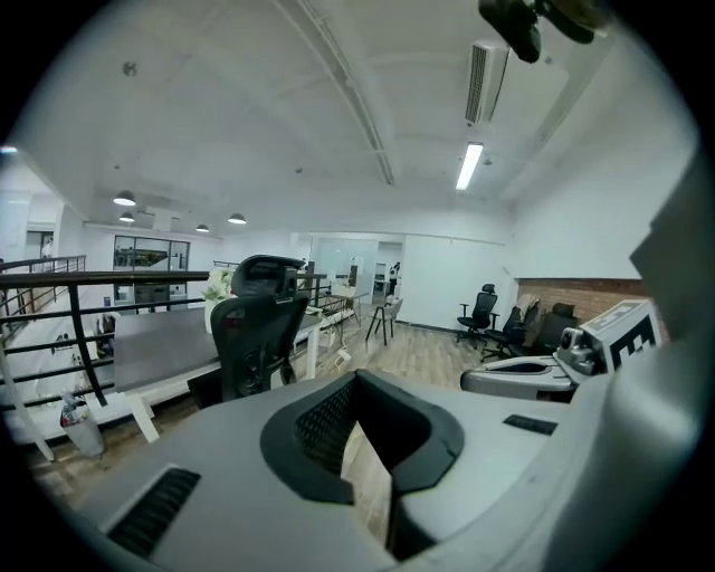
1. Which is closer to the camera if you compare the point at (429, 377) and the point at (373, 334)?
Options: the point at (373, 334) | the point at (429, 377)
the point at (429, 377)
2. Which is closer to the camera if you compare the point at (409, 141) and the point at (279, 318)?
Options: the point at (279, 318) | the point at (409, 141)
the point at (279, 318)
3. Which is closer to the camera if you compare the point at (428, 333) and the point at (440, 362)?
Options: the point at (428, 333) | the point at (440, 362)
the point at (440, 362)
4. What's the z-distance of the point at (455, 247) from the camera?
Options: 1407 cm | 542 cm | 873 cm | 336 cm
336 cm
5. Now find how far the point at (409, 141) is from the point at (373, 334).
Options: 1677 cm | 589 cm | 349 cm | 994 cm
349 cm
6. Estimate, in the real 3D scene, the distance from the point at (428, 333) to the point at (440, 362).
Options: 56 cm | 122 cm
122 cm
